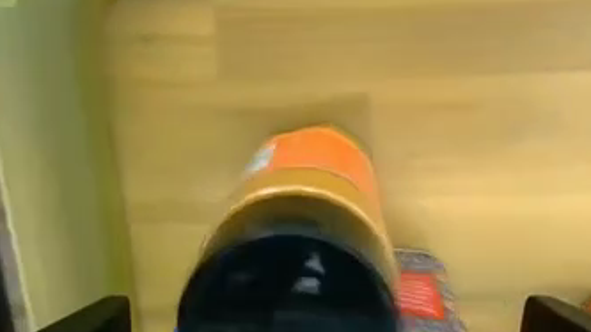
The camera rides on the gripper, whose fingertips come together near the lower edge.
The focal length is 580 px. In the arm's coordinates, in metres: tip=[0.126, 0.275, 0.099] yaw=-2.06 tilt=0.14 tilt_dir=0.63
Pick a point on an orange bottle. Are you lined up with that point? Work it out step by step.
Orange bottle: pixel (291, 274)
Where the gripper would land: (331, 318)
Error right in the image ≈ -0.007 m
Error up in the image ≈ 0.010 m
Image right, in the arm's axes = (cos(yaw), sin(yaw)) = (cos(-2.06), sin(-2.06)) = (-0.470, -0.883)
Image up, in the arm's axes = (-sin(yaw), cos(yaw)) = (0.883, -0.470)
Move = error right * image right + error up * image up = -0.007 * (-0.470, -0.883) + 0.010 * (0.883, -0.470) = (0.012, 0.001) m
Target = tip + move = (0.126, 0.275) + (0.012, 0.001) = (0.138, 0.276) m
Distance to move = sqrt(0.012^2 + 0.001^2) = 0.012 m
Lined up (within 0.02 m)? 0.012 < 0.02, so yes
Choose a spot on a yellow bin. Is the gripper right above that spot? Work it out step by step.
Yellow bin: pixel (45, 126)
Where the gripper would land: (331, 318)
Error right in the image ≈ -0.092 m
Error up in the image ≈ 0.027 m
Image right, in the arm's axes = (cos(yaw), sin(yaw)) = (cos(-2.06), sin(-2.06)) = (-0.470, -0.883)
Image up, in the arm's axes = (-sin(yaw), cos(yaw)) = (0.883, -0.470)
Move = error right * image right + error up * image up = -0.092 * (-0.470, -0.883) + 0.027 * (0.883, -0.470) = (0.067, 0.069) m
Target = tip + move = (0.126, 0.275) + (0.067, 0.069) = (0.193, 0.344) m
Distance to move = sqrt(0.067^2 + 0.069^2) = 0.096 m
Lined up (within 0.02 m)? 0.096 >= 0.02, so no
